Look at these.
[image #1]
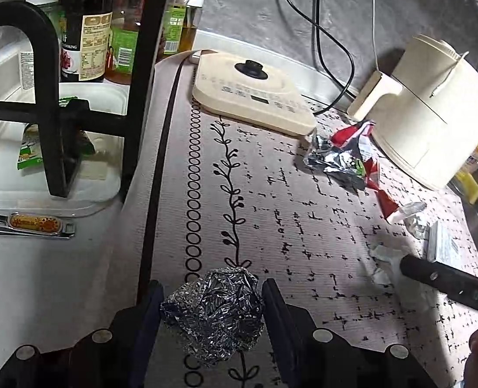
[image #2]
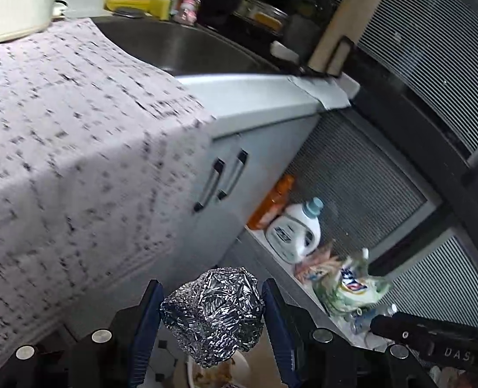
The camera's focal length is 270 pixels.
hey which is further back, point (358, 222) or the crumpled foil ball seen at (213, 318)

point (358, 222)

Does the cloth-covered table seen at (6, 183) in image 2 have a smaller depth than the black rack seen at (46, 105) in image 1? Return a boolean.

false

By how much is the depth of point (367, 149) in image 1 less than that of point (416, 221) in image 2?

14.2 inches

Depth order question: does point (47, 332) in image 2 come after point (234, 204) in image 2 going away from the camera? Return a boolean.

false

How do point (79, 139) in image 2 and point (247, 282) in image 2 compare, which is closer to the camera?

point (247, 282) in image 2

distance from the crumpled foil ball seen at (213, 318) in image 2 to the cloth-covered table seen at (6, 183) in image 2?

roughly 6.7 inches

